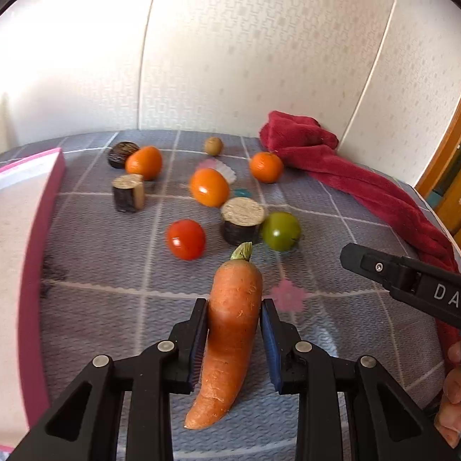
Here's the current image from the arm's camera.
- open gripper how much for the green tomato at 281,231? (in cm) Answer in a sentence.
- The real-world width of the green tomato at 281,231 is close to 3.1cm.
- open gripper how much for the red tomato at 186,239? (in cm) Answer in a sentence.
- The real-world width of the red tomato at 186,239 is close to 2.9cm.
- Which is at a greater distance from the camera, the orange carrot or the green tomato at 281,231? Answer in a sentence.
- Of the orange carrot and the green tomato at 281,231, the one farther from the camera is the green tomato.
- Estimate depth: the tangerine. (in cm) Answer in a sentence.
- The z-distance from the camera to the tangerine is 23.2cm.
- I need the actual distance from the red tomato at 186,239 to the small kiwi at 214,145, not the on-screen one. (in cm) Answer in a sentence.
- In the real scene, the red tomato at 186,239 and the small kiwi are separated by 16.8cm, point to point.
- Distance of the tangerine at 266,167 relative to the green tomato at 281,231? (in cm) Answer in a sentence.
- The straight-line distance between the green tomato at 281,231 and the tangerine is 10.4cm.
